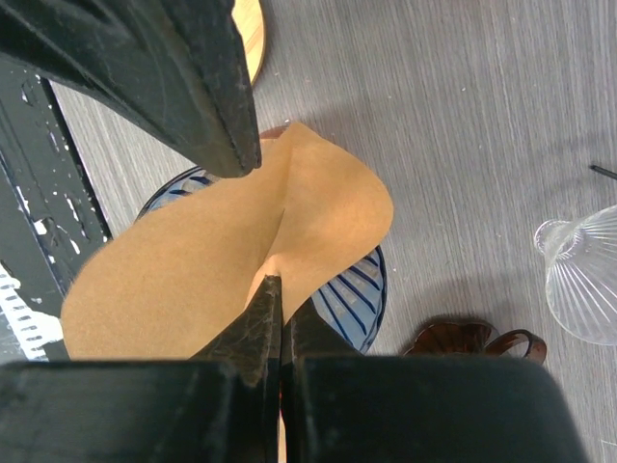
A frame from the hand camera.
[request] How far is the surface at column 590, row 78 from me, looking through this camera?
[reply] I'd say 304 millimeters.
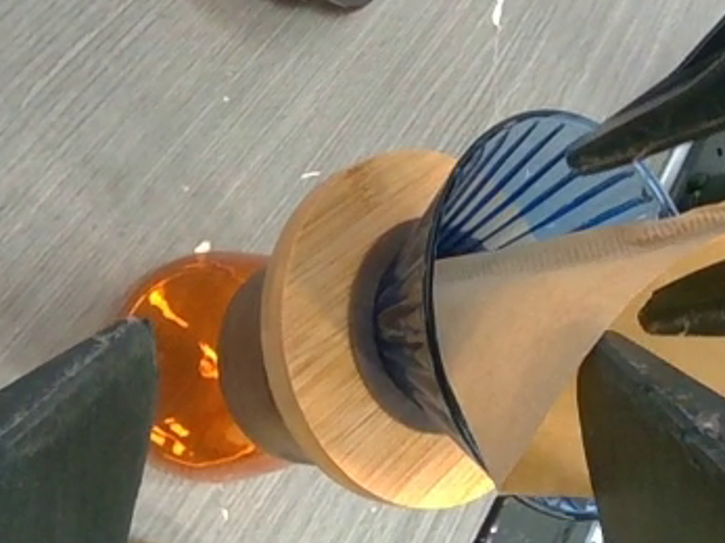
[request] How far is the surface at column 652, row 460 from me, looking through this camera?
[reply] I'd say 108 millimeters.
